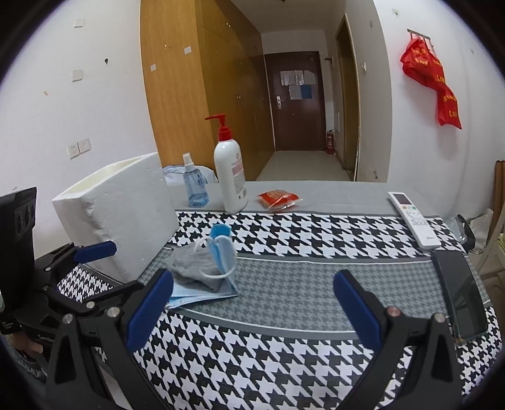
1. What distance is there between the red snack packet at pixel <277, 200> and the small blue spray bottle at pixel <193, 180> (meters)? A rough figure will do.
0.19
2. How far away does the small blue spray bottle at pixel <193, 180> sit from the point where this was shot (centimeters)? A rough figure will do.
42
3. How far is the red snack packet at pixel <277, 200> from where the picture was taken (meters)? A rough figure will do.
0.37
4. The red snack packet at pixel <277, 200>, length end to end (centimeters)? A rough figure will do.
8
